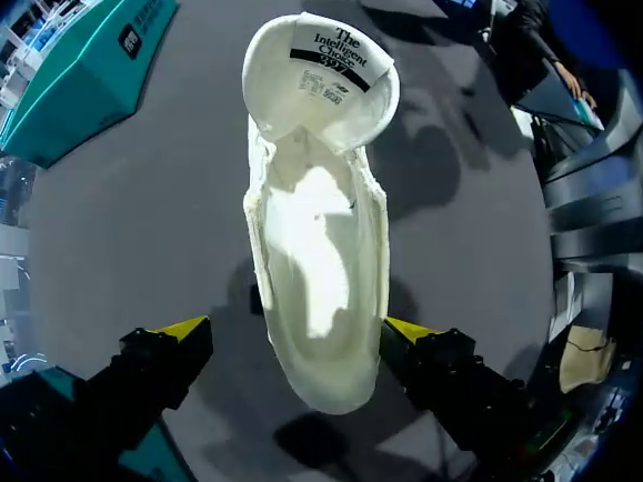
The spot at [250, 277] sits 21 centimeters from the camera.
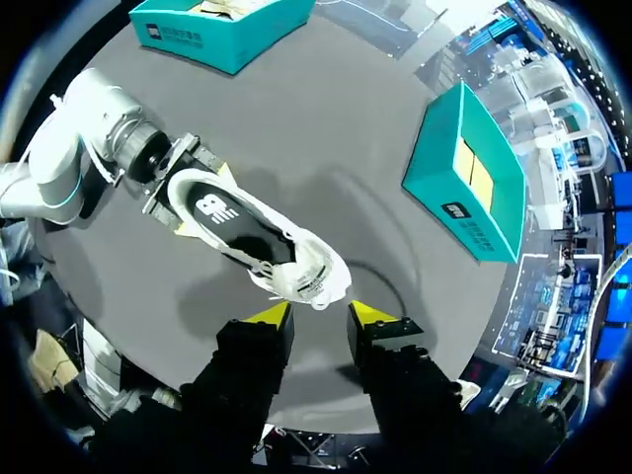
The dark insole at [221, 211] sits 27 centimeters from the camera.
